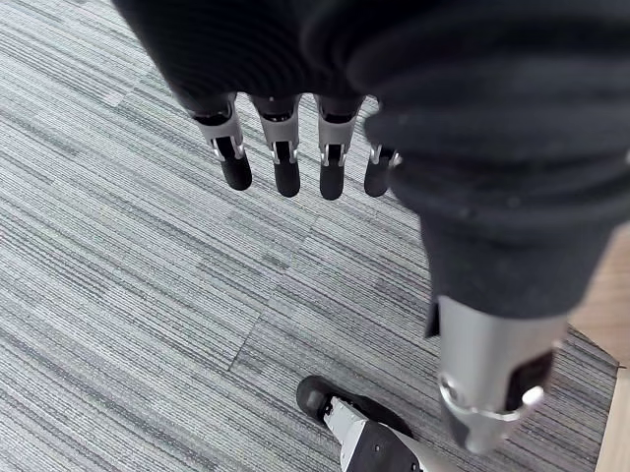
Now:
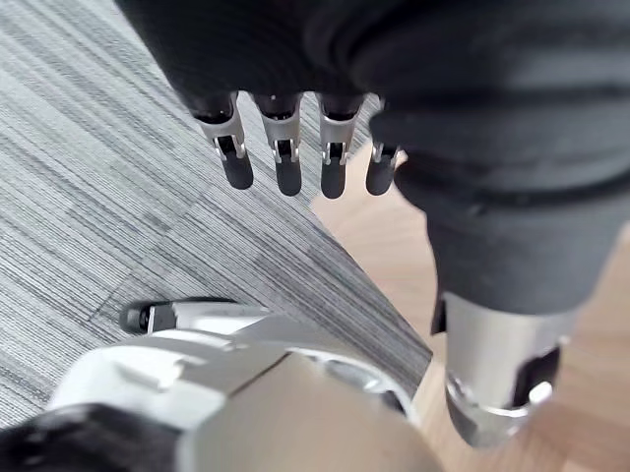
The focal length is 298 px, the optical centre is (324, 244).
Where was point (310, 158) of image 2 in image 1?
hidden
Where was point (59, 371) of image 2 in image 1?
[208, 427]
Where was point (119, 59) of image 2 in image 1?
hidden
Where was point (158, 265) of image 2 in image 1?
[283, 305]
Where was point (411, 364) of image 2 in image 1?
[594, 389]
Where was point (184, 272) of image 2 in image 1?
[308, 309]
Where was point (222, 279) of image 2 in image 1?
[346, 311]
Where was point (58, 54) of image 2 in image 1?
[171, 130]
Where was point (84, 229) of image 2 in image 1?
[214, 280]
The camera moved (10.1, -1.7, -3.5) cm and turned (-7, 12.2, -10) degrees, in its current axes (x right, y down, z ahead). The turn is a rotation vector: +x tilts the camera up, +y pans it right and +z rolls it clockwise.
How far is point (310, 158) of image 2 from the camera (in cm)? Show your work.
Same point in image 1: hidden, so can't triangulate
Depth by eye ≈ 63.4 cm
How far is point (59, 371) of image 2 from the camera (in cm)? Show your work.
Same point in image 1: (208, 427)
Lens distortion: small
Corrected for the turn = (208, 427) rotated by (7, -12.2, 10) degrees = (108, 370)
Parallax in x = 108 - 59 = 49 px
Pixels from centre = 108 - 324 = -216 px
Depth = (focal length * move right - pixels from centre * move ahead) / parallax = (298 * 10.1 - (-216) * (-3.5)) / 49 = (3009.8 - 756) / 49 = 2253.8 / 49 = 46.0 cm
